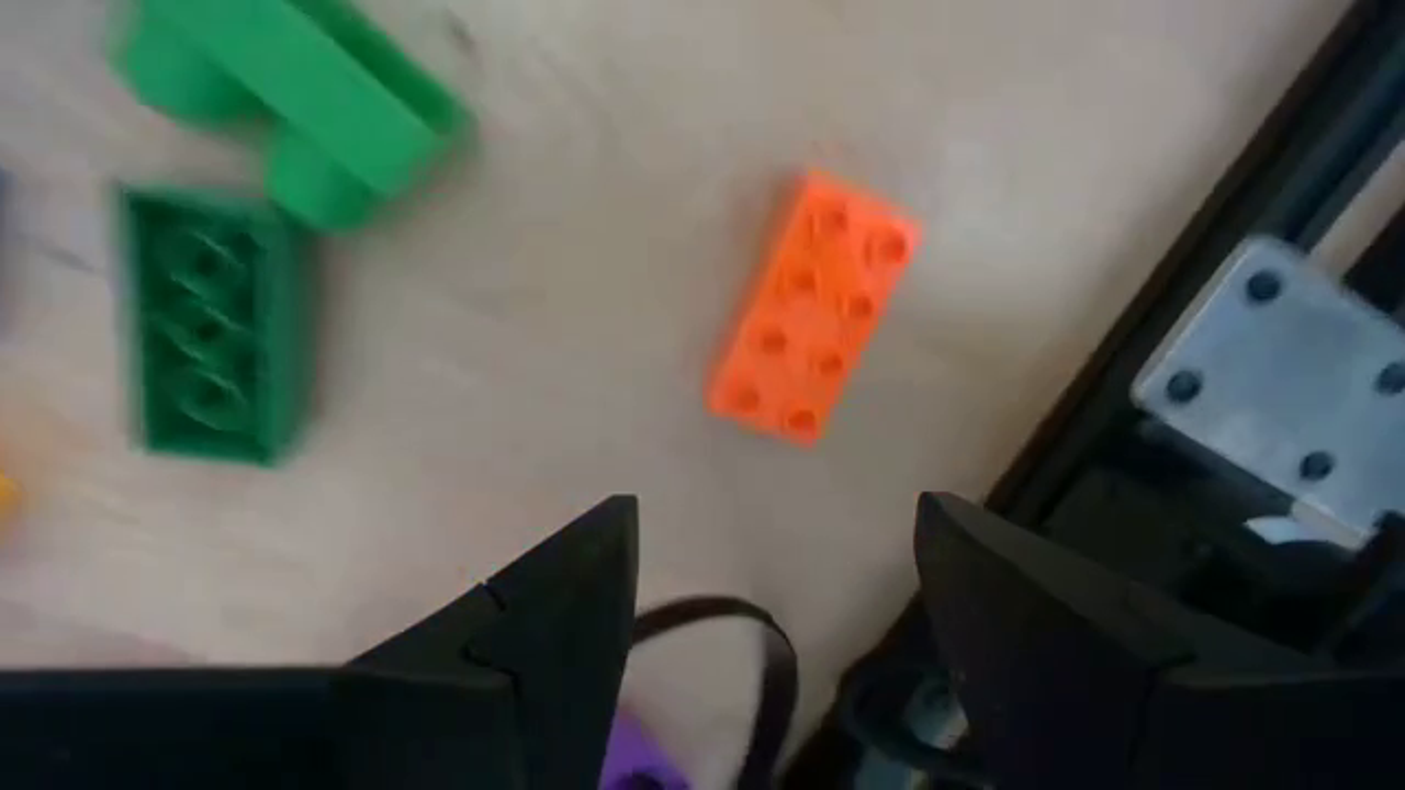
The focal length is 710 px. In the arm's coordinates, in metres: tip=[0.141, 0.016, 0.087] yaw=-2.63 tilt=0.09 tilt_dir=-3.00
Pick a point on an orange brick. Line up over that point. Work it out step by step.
Orange brick: at (811, 306)
Going straight down, the gripper lands at: (722, 359)
Error right in the image ≈ 0.023 m
Error up in the image ≈ 0.014 m
Image right, in the arm's axes = (cos(yaw), sin(yaw)) = (cos(-2.63), sin(-2.63)) = (-0.872, -0.490)
Image up, in the arm's axes = (-sin(yaw), cos(yaw)) = (0.490, -0.872)
Move = error right · image right + error up · image up = 0.023 · (-0.872, -0.490) + 0.014 · (0.490, -0.872) = (-0.013, -0.023) m
Goal = tip + move = (0.141, 0.016) + (-0.013, -0.023) = (0.128, -0.007) m
Distance to move = √((-0.013)² + (-0.023)²) = 0.026 m
Already lined up (within 0.02 m)? 0.026 ≥ 0.02, so no
